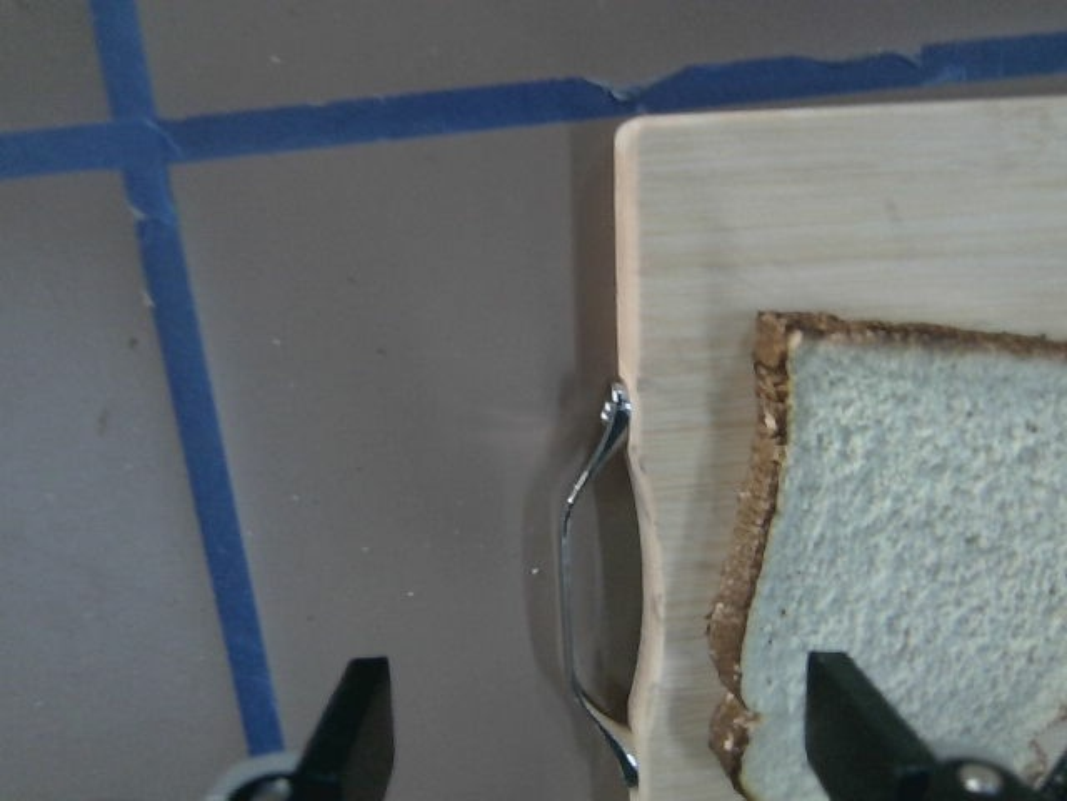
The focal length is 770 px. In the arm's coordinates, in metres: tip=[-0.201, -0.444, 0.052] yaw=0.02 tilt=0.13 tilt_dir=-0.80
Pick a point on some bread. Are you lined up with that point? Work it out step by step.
Bread: at (902, 529)
Going straight down, the gripper lands at: (564, 581)
Offset right in the image ~ 0.077 m
Offset up in the image ~ 0.022 m
Image right, in the arm's axes = (cos(yaw), sin(yaw)) = (cos(0.02), sin(0.02)) = (1.000, 0.020)
Image up, in the arm's axes = (-sin(yaw), cos(yaw)) = (-0.020, 1.000)
Move = offset right * image right + offset up * image up = 0.077 * (1.000, 0.020) + 0.022 * (-0.020, 1.000) = (0.077, 0.024) m
New position = tip + move = (-0.201, -0.444) + (0.077, 0.024) = (-0.124, -0.420) m
Length of the move = sqrt(0.077**2 + 0.024**2) = 0.081 m
Lined up (within 0.02 m)? 0.081 >= 0.02, so no
